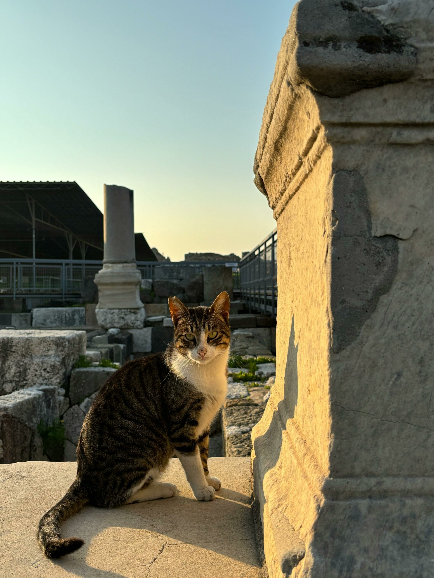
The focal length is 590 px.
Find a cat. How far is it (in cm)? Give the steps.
Position in the image: (151, 423)
Edge pixels: (54, 557), (227, 296)
Size in pixels = sqrt((227 - 54)^2 + (557 - 296)^2) = 313 px
Physical size: about 54.0 cm
Distance = focal length * physical size / size in pixels = 590 * 54.0 / 313 = 101.8 cm
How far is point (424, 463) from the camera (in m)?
0.71
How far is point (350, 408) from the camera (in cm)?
70.5
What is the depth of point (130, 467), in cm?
98.0
